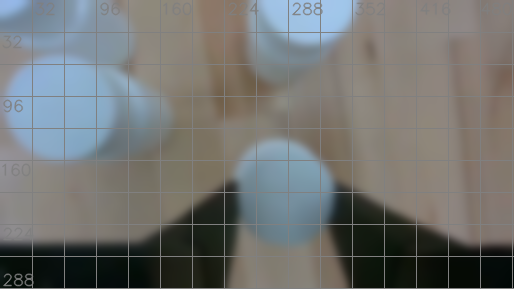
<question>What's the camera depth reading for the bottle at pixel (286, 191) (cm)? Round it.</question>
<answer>10</answer>
